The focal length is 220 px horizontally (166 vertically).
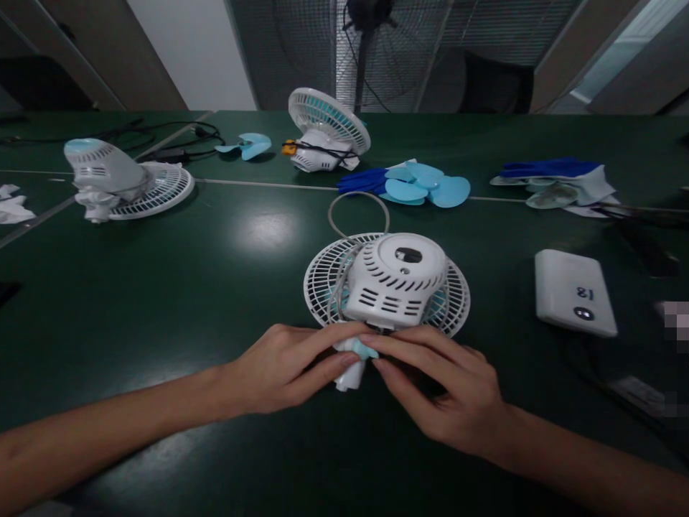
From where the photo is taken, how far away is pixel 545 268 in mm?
355

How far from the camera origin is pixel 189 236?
0.493 m

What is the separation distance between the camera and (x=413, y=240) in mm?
211

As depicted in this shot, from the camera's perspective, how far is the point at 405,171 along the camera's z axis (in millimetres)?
468

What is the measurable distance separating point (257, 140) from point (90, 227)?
1.649 ft

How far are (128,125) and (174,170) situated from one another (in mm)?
569

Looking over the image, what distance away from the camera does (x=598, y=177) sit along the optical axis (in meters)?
0.463

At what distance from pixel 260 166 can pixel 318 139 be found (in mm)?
194

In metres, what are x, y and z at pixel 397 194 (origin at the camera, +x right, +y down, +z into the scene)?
(0.104, -0.173, 0.450)

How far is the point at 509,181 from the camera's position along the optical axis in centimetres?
53.8

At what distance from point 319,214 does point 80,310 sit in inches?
25.46

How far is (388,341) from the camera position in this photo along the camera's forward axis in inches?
7.62

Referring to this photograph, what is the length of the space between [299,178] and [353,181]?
13.6 cm

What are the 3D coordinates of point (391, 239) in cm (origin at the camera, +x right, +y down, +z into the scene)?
(4.2, -2.4, 20.9)

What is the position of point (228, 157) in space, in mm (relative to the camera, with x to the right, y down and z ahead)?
(-329, -380, 577)

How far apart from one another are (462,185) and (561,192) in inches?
7.13

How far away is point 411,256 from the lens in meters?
0.206

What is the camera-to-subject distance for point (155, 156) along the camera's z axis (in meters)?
0.559
